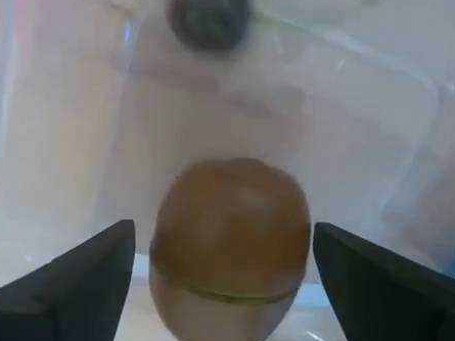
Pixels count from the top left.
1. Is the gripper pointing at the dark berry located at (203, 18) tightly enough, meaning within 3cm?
no
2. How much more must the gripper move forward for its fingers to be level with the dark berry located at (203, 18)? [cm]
2.8cm
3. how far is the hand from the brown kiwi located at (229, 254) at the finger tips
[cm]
1.4cm
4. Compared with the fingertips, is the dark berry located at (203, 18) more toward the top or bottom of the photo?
top
